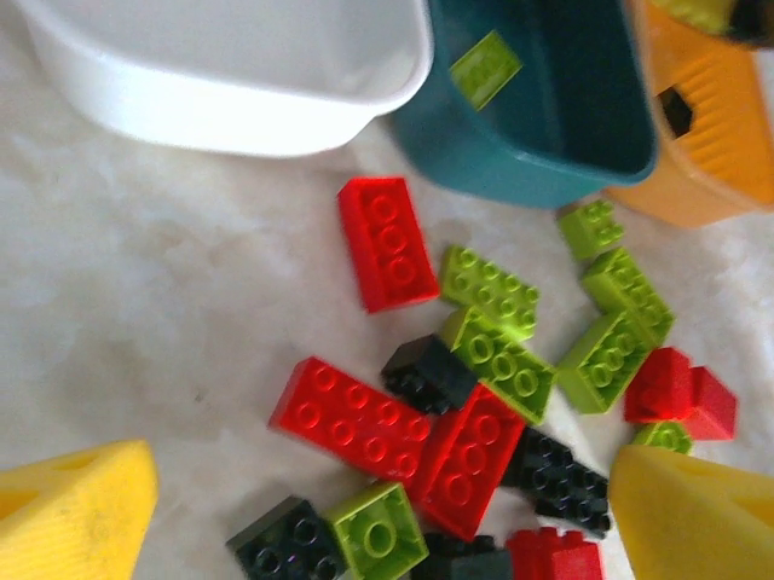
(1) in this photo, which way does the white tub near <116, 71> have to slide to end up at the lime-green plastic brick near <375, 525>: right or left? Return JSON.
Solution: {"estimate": "right"}
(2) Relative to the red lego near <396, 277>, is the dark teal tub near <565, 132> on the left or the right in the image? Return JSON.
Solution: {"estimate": "right"}
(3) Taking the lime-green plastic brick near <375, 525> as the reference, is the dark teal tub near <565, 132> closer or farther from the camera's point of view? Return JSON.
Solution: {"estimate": "farther"}
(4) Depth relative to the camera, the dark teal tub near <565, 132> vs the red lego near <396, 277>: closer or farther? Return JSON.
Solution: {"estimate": "farther"}
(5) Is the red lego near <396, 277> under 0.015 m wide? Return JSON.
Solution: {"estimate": false}
